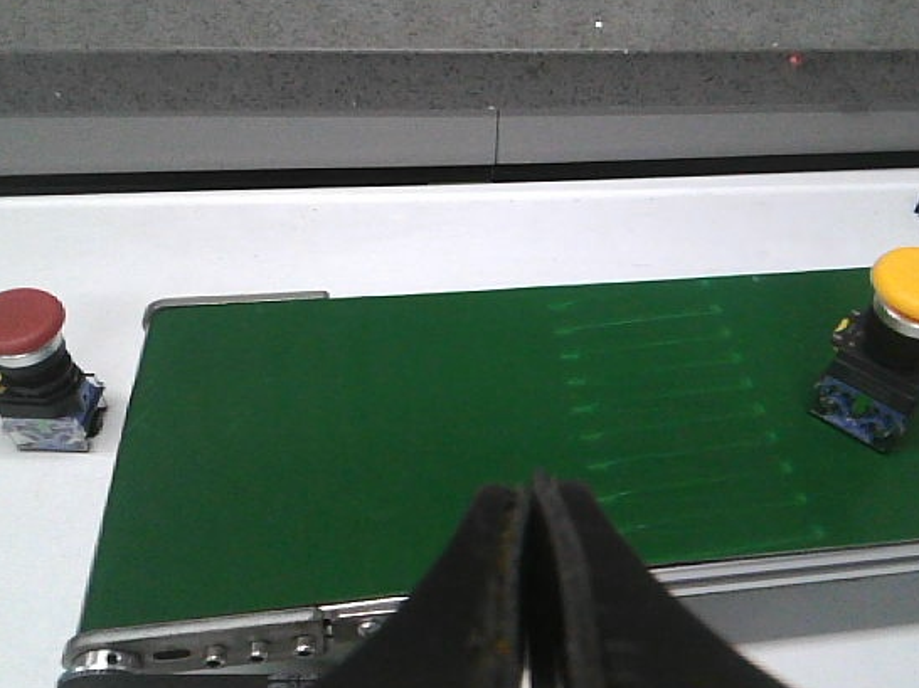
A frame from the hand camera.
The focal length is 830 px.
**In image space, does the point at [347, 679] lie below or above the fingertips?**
The point at [347, 679] appears below the fingertips in the picture.

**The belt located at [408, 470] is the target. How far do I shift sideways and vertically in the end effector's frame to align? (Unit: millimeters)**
Move 42 millimeters to the left and 82 millimeters down.

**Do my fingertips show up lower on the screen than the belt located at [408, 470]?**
Yes.

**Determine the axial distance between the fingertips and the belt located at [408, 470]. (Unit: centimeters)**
18.4 centimeters.

